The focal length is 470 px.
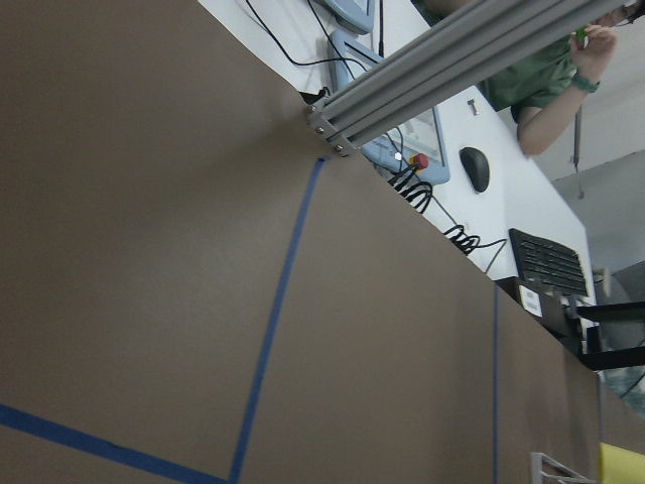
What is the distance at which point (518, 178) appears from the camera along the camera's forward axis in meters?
1.291

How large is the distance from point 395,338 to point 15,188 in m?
0.403

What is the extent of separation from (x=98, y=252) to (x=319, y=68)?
0.541m

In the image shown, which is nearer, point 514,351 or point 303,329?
point 303,329

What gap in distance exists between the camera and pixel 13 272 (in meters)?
0.296

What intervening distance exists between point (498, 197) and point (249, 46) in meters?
0.741

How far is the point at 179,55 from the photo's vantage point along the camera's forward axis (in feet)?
1.436

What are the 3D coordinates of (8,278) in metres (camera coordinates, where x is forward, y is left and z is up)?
(0.293, 0.198, -0.021)

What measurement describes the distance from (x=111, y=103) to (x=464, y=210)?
781mm

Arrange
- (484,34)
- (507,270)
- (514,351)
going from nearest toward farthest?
1. (484,34)
2. (514,351)
3. (507,270)

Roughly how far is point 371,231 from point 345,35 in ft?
1.325

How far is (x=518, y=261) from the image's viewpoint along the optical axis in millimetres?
1101

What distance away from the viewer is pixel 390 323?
1.807 feet

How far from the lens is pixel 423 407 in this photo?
0.550m

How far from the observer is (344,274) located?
51.7cm

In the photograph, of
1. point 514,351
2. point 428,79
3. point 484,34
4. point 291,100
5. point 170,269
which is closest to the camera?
point 170,269

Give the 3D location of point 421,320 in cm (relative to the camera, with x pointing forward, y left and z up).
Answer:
(59.7, -12.6, -9.6)

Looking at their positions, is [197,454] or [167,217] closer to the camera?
[197,454]

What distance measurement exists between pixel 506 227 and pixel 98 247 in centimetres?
100.3

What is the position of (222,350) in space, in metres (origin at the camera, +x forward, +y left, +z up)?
(0.385, 0.083, -0.087)

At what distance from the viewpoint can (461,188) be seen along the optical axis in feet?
3.351

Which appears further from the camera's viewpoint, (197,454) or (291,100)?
(291,100)

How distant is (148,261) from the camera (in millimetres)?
362
